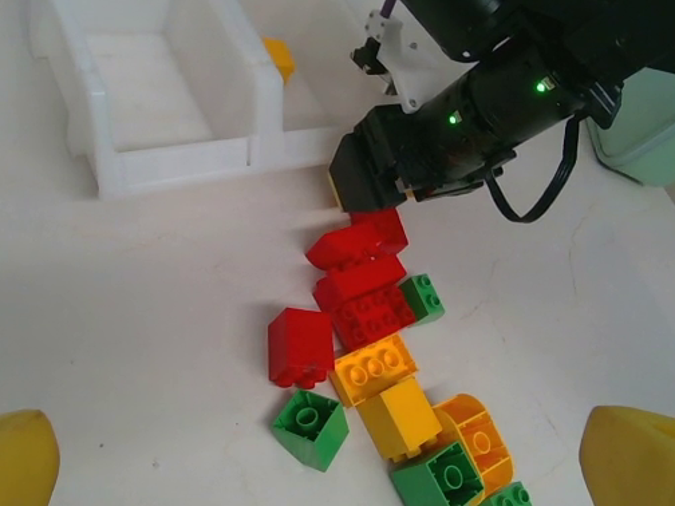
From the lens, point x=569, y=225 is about 0.587m away.
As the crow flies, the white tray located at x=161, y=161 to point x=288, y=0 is 0.213m.
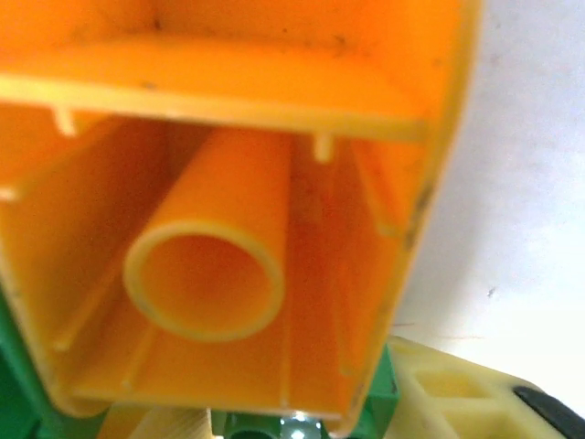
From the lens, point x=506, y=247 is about 0.075m away.
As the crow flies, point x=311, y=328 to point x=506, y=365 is 0.069m.
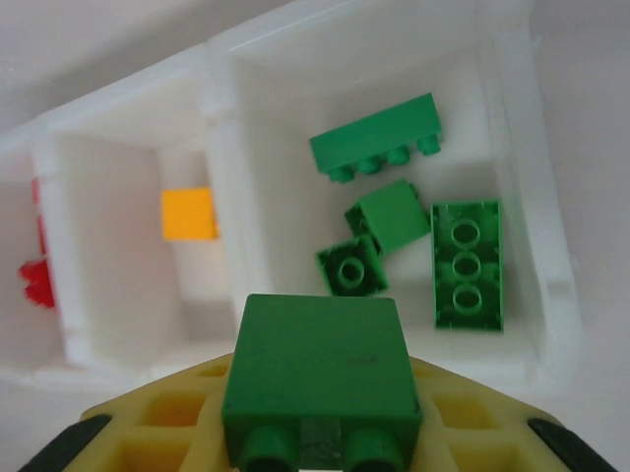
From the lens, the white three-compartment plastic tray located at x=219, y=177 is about 0.173m away.
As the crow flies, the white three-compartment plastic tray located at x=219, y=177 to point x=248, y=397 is 0.127m.
